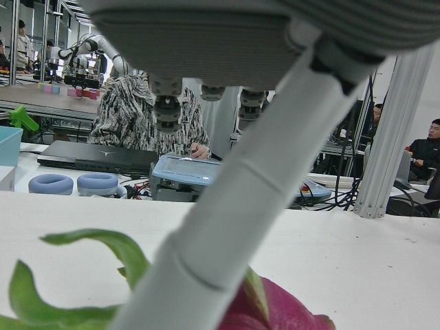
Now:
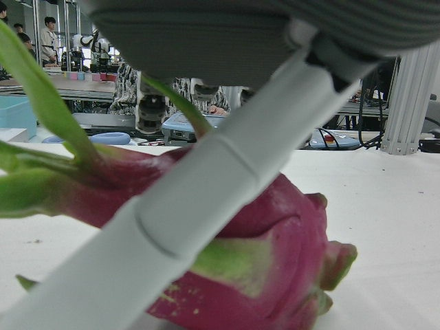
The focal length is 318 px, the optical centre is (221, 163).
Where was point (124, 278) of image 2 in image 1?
out of view
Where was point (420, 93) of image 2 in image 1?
[390, 166]
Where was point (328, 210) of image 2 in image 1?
[315, 289]
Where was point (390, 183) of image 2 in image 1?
[364, 255]
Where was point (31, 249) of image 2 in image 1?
out of view
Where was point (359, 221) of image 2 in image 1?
[342, 303]
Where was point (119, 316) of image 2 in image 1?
out of view
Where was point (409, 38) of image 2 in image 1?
on the gripper
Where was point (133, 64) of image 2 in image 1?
on the gripper
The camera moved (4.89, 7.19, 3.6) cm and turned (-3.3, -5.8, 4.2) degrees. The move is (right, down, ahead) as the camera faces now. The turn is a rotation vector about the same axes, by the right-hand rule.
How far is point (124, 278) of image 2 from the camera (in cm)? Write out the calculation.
Same point in image 1: out of view, so can't triangulate
Depth by eye ≈ 6.2 cm
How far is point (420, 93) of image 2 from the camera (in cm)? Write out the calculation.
Same point in image 1: (390, 166)
Lens distortion: small
With the camera's turn undone = (390, 166) rotated by (3.3, 5.8, -4.2) degrees = (433, 133)
Shift in y = 133 - 93 = 40 px
Pixels from centre = 133 - 163 = -30 px
Depth = (focal length × move down - pixels from centre × move ahead) / shift = (318 × 7.19 - (-30) × 3.6) / 40 = (2286.42 - (-108)) / 40 = 2394.42 / 40 = 59.9 cm
